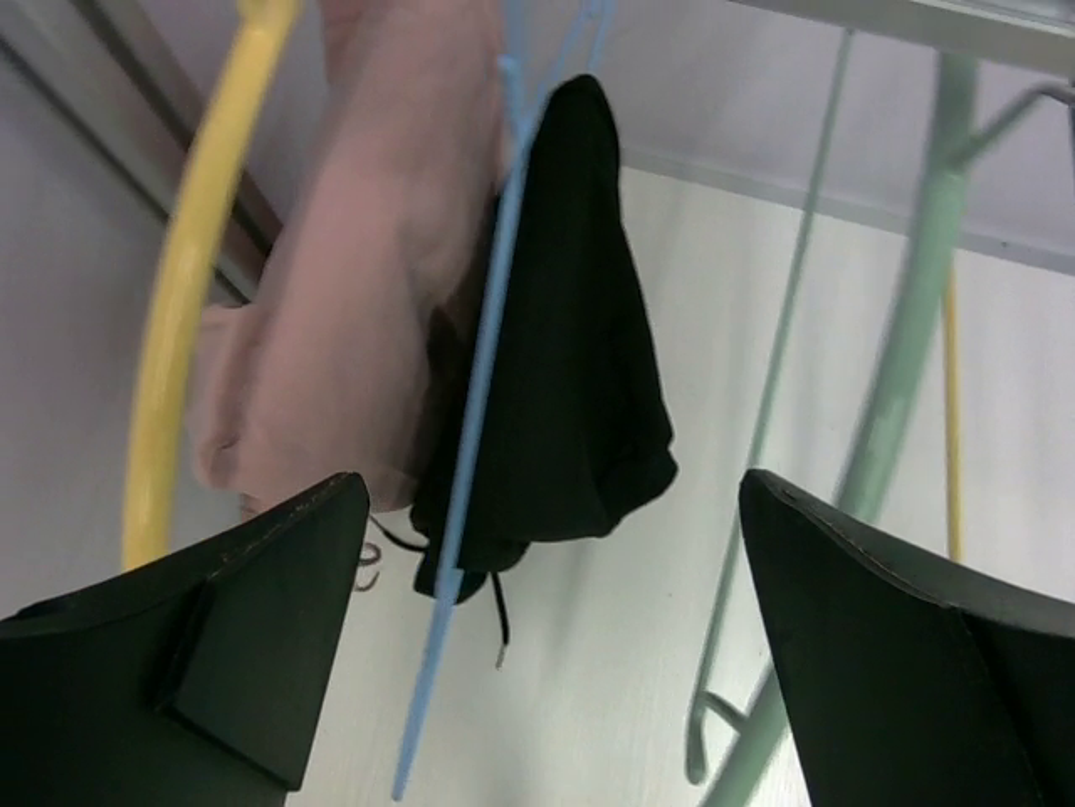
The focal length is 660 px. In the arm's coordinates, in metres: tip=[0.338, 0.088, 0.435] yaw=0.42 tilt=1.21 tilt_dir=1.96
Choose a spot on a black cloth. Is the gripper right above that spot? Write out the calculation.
Black cloth: pixel (576, 436)
Spot straight below the gripper: (521, 596)
Offset right in the image ≈ 0.026 m
Offset up in the image ≈ 0.071 m
Image right, in the arm's axes = (cos(yaw), sin(yaw)) = (cos(0.42), sin(0.42)) = (0.913, 0.408)
Image up, in the arm's axes = (-sin(yaw), cos(yaw)) = (-0.408, 0.913)
Move = offset right × image right + offset up × image up = 0.026 × (0.913, 0.408) + 0.071 × (-0.408, 0.913) = (-0.005, 0.075) m
Target = tip + move = (0.338, 0.088) + (-0.005, 0.075) = (0.333, 0.163) m
Distance to move = √((-0.005)² + 0.075²) = 0.075 m
Lined up (within 0.02 m)? 0.075 ≥ 0.02, so no
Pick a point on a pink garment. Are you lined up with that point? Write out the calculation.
Pink garment: pixel (323, 379)
Spot straight below the gripper: (521, 596)
Offset right in the image ≈ -0.081 m
Offset up in the image ≈ 0.060 m
Image right, in the arm's axes = (cos(yaw), sin(yaw)) = (cos(0.42), sin(0.42)) = (0.913, 0.408)
Image up, in the arm's axes = (-sin(yaw), cos(yaw)) = (-0.408, 0.913)
Move = offset right × image right + offset up × image up = -0.081 × (0.913, 0.408) + 0.060 × (-0.408, 0.913) = (-0.098, 0.022) m
Target = tip + move = (0.338, 0.088) + (-0.098, 0.022) = (0.240, 0.110) m
Distance to move = √((-0.098)² + 0.022²) = 0.100 m
Lined up (within 0.02 m)? 0.100 ≥ 0.02, so no
